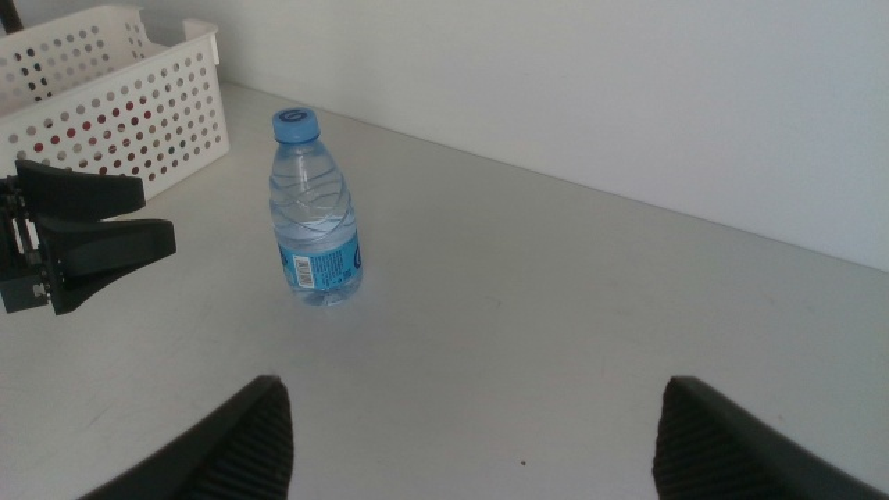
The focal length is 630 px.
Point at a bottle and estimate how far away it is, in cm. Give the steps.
Location: (310, 202)
Opposite edges: (291, 108), (330, 303)
Apparent span = √((330 - 291)² + (303 - 108)²) = 199 px
Physical span ≈ 16.6 cm
Depth = focal length × physical span / apparent span = 630 × 16.6 / 199 = 52.6 cm
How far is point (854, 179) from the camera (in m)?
0.544
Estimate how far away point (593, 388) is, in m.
0.468
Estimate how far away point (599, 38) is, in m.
0.587
